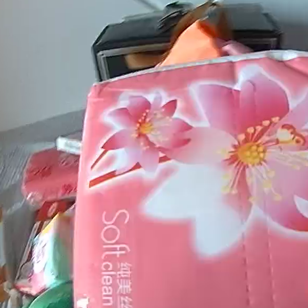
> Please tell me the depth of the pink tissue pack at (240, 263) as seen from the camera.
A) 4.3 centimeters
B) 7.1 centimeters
B
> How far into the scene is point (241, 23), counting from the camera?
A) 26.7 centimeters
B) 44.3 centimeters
B
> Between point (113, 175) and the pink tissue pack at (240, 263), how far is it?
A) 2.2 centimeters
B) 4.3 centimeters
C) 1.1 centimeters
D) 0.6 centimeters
B
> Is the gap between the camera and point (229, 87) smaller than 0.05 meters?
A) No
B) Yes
A
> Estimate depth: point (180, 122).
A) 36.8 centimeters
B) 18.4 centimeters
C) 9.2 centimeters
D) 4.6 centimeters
C
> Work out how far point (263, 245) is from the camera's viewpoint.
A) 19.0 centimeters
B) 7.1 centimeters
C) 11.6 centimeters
B
